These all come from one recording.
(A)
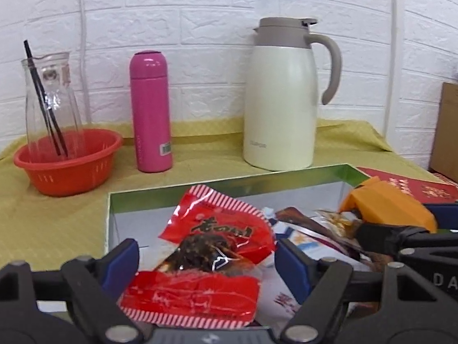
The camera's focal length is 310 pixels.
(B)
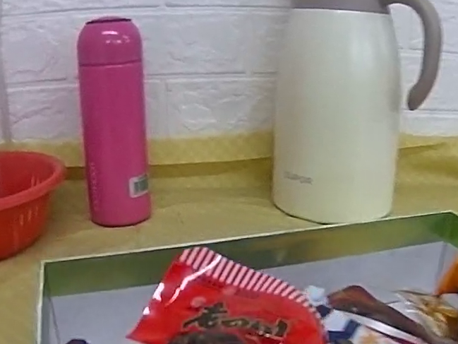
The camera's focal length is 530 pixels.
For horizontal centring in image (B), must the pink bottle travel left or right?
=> right
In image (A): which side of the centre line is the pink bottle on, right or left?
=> left
